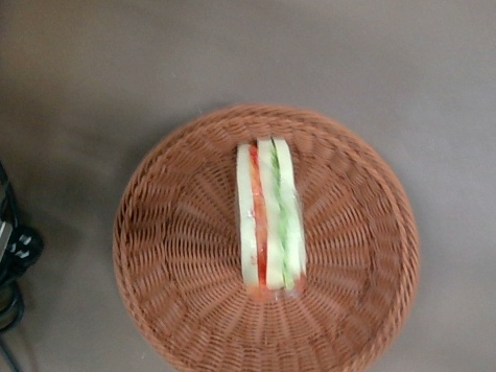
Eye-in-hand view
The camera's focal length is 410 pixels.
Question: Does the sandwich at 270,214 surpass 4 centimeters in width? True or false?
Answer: true

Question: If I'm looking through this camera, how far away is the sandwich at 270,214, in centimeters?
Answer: The depth is 33.4 centimeters.

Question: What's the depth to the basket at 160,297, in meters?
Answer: Approximately 0.430 meters.

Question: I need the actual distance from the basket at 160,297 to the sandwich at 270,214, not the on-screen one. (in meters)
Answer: I'd say 0.175 meters.

